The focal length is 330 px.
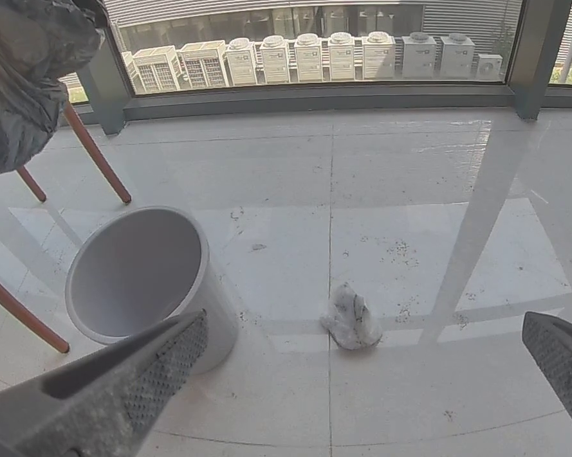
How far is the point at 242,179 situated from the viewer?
0.90m

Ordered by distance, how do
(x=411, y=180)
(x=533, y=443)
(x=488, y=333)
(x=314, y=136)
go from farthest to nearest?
(x=314, y=136) > (x=411, y=180) > (x=488, y=333) > (x=533, y=443)

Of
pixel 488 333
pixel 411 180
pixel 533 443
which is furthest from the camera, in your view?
pixel 411 180

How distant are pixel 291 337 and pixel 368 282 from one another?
7.23 inches

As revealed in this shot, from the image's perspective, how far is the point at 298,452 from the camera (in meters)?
0.51

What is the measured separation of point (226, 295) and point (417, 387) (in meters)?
0.40

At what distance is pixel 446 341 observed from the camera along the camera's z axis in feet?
1.83

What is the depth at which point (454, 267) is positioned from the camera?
63.9 centimetres

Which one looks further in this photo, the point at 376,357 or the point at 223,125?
the point at 223,125

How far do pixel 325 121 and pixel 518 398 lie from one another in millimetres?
888

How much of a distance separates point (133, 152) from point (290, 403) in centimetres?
88.4

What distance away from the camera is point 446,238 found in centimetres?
68.4

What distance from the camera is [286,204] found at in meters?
0.82

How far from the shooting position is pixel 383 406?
52.3 cm

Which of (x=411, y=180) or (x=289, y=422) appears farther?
(x=411, y=180)

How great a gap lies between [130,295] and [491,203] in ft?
2.65

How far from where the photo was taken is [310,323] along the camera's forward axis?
639 mm

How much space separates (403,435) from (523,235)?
50.0cm

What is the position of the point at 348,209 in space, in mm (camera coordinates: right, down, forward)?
(147, -43, 783)

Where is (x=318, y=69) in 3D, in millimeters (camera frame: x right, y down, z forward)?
(94, -524, 1012)

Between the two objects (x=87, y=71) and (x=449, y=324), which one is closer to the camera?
(x=449, y=324)

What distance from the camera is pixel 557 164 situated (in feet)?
2.40

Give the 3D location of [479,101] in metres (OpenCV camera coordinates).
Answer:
(0.645, -0.417, 0.928)
